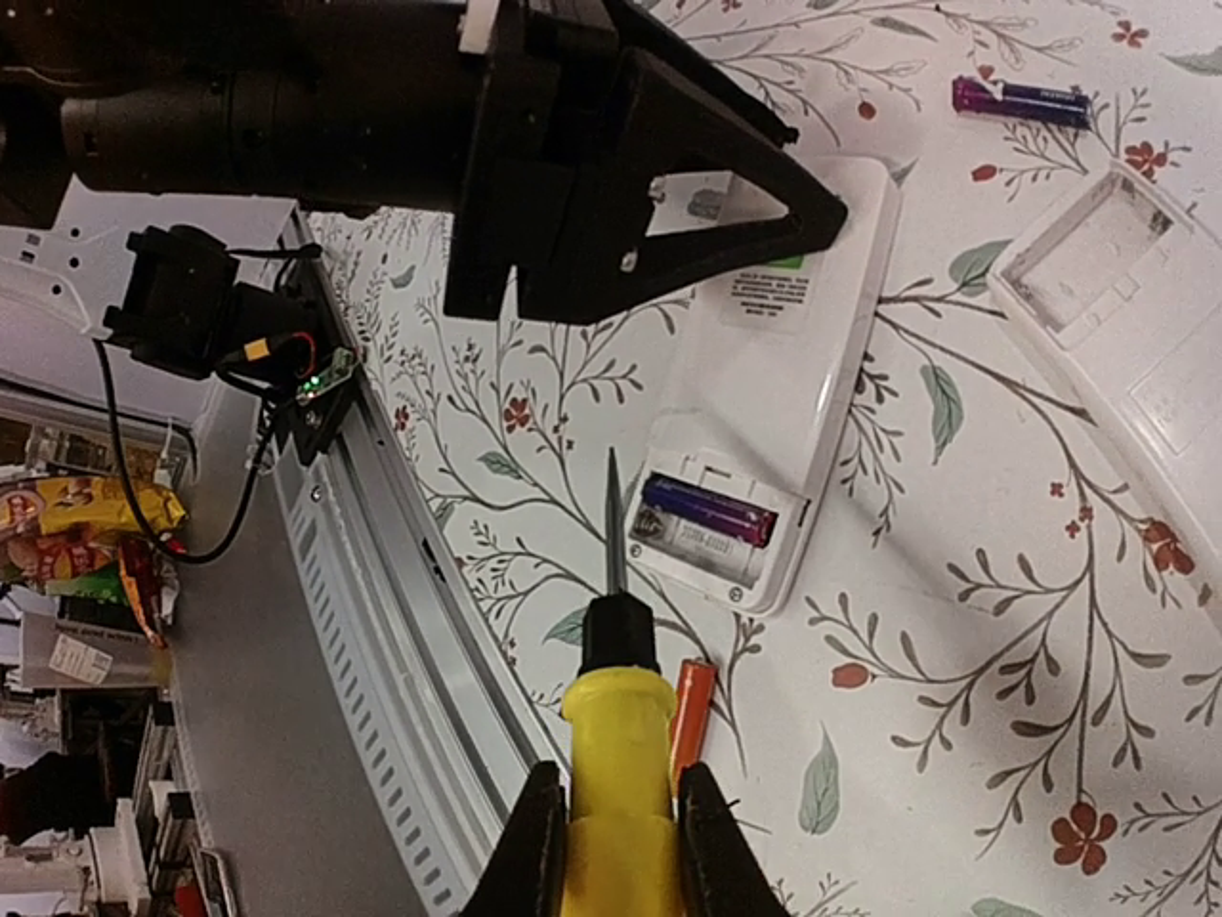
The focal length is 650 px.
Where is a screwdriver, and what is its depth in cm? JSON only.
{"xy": [621, 864], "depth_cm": 6.6}
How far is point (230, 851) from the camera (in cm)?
41.6
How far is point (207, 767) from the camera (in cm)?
46.5
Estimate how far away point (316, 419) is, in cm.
37.1
